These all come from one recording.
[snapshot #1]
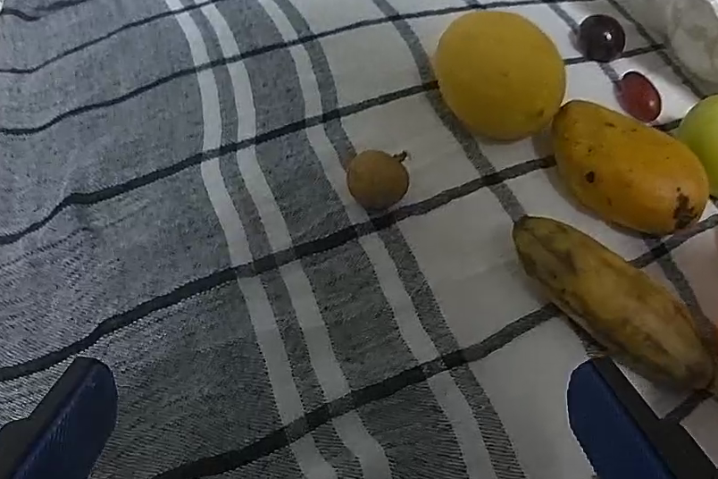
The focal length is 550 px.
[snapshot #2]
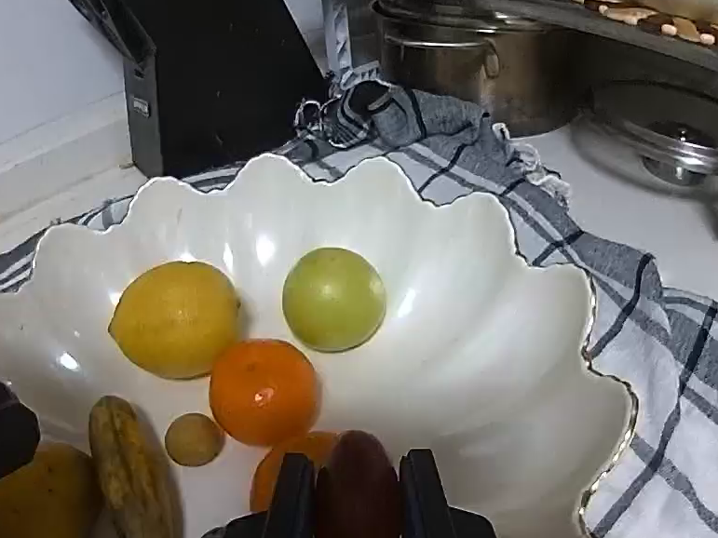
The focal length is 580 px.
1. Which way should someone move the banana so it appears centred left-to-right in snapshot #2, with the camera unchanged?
right
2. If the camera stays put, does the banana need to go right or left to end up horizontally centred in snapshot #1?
left
